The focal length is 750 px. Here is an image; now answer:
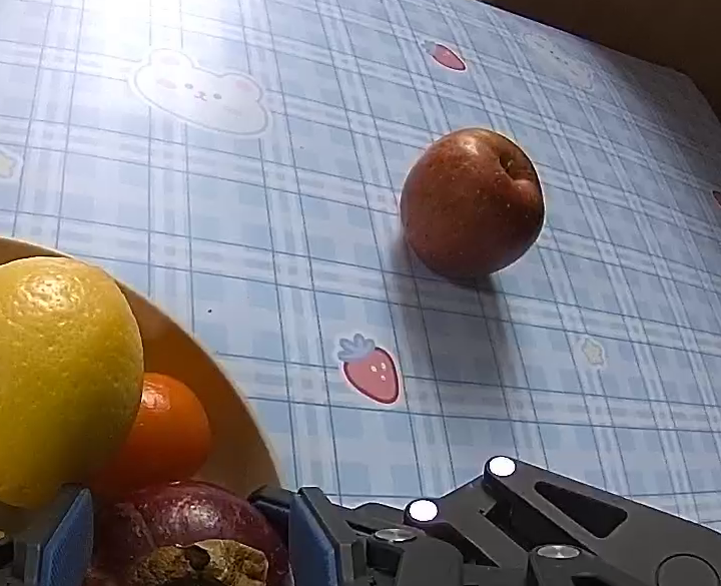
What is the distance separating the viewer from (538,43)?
547mm

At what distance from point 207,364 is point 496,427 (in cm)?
13.6

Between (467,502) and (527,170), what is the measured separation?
17.0 cm

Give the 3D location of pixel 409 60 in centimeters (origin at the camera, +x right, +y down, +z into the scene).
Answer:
(3.3, -13.8, 43.6)

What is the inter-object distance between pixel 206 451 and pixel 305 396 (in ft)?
0.22

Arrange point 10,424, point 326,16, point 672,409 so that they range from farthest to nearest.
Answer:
1. point 326,16
2. point 672,409
3. point 10,424

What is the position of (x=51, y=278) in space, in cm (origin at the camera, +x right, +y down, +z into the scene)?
(-7.1, -0.4, 16.3)

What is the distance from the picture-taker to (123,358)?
0.17m

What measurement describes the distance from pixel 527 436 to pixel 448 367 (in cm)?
4.6

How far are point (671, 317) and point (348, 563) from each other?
0.36 m

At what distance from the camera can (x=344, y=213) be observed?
33.2 cm

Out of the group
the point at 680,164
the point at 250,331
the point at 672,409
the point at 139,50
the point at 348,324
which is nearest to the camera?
the point at 250,331

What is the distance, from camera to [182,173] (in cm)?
30.1

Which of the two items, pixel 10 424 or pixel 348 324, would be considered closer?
pixel 10 424

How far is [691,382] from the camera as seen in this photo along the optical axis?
1.294 feet

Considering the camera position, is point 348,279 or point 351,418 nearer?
point 351,418

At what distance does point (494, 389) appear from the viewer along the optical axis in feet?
1.04

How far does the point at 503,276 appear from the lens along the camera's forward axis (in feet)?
1.18

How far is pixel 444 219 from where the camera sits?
0.998 ft

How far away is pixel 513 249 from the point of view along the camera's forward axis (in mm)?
312

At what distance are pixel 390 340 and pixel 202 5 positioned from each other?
0.684ft

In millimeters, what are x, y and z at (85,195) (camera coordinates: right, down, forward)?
(-103, -38, 271)

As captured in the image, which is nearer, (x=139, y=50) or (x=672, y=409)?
(x=139, y=50)
